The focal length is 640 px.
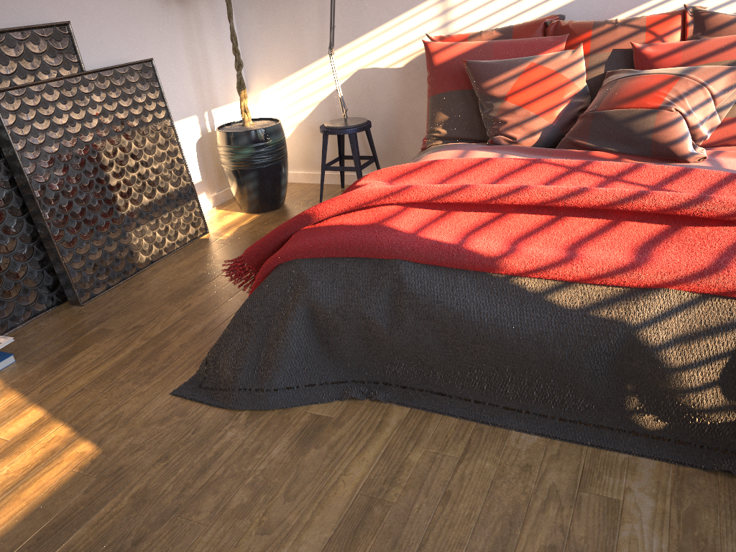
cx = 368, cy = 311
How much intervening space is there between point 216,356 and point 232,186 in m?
2.02

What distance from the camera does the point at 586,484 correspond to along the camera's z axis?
5.73 feet

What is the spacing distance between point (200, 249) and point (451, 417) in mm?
2143

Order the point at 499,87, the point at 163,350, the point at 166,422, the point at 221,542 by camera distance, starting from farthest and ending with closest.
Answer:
the point at 499,87 > the point at 163,350 > the point at 166,422 > the point at 221,542

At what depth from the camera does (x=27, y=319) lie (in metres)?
3.01

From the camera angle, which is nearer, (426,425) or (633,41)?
(426,425)

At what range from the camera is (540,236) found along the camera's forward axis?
201cm

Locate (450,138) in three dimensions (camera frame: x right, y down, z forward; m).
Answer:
(0.43, -0.89, 3.29)

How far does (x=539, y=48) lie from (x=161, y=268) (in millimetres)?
2299

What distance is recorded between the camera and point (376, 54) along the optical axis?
160 inches

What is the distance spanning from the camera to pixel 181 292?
10.3ft

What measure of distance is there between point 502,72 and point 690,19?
0.97m

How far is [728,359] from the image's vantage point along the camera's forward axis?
5.54 ft

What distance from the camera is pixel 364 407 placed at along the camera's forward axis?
216 cm

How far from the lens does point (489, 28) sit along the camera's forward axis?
3.72 m

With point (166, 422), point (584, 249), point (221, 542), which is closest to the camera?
point (221, 542)

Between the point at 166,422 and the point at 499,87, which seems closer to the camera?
the point at 166,422

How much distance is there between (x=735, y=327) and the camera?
167 cm

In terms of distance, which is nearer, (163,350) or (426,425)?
(426,425)

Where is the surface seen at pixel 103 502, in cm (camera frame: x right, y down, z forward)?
(-78, 56, 186)

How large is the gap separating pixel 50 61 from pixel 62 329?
129 cm

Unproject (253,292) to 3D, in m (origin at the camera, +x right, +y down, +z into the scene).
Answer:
(-0.42, -0.07, 2.31)

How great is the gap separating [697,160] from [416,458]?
1713mm
